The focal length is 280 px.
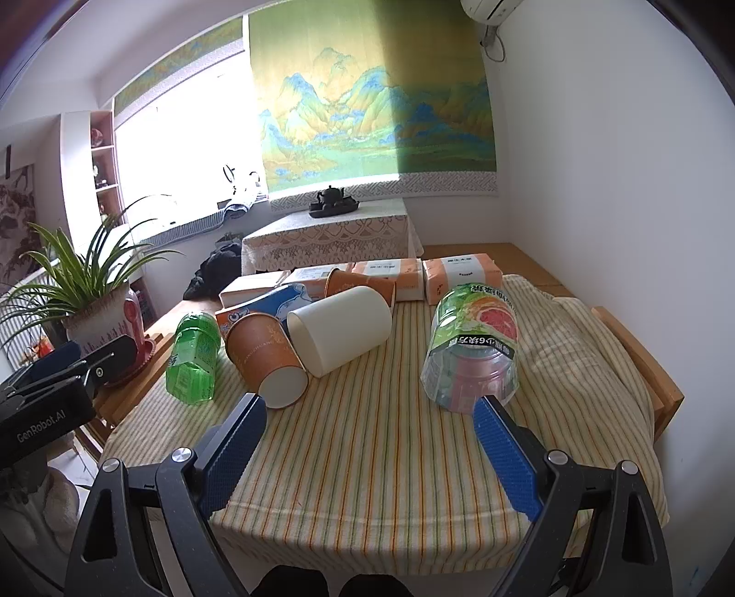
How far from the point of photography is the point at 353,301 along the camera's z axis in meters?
0.297

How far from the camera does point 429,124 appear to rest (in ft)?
4.549

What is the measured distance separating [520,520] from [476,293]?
191 mm

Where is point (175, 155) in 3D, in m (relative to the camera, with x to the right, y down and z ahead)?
(-1.795, -1.514, 1.849)

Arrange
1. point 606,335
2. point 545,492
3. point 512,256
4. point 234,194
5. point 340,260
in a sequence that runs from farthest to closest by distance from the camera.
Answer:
1. point 234,194
2. point 512,256
3. point 340,260
4. point 606,335
5. point 545,492

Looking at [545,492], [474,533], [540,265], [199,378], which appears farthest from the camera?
[540,265]

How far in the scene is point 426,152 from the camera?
148.1cm

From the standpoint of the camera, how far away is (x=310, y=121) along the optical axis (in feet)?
4.668

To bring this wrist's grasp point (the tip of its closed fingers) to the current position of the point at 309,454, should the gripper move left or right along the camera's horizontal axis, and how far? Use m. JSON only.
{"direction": "left", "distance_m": 0.051}

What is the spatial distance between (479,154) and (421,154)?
368 mm

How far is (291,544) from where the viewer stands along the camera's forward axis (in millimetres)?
143

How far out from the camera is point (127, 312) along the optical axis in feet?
1.093

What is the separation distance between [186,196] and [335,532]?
9.883 ft

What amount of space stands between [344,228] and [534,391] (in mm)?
973

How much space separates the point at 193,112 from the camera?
160.5cm

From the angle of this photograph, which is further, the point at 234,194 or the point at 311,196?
the point at 234,194

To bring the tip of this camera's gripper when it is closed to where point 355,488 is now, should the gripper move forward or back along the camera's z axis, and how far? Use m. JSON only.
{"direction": "forward", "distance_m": 0.053}

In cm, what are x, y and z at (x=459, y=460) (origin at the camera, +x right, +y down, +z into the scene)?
(6.9, 10.9, 19.1)

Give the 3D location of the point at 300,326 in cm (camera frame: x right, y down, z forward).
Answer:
(-6.6, 0.8, 26.9)

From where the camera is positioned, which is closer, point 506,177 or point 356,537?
point 356,537

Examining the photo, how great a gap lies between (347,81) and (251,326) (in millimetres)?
1753

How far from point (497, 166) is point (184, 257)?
2.391m

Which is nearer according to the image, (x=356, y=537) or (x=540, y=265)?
(x=356, y=537)

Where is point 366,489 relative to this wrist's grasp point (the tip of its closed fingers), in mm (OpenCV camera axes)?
(-3, 88, 51)

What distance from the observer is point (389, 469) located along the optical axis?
19.4cm

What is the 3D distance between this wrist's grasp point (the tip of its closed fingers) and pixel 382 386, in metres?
0.152

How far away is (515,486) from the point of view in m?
0.067
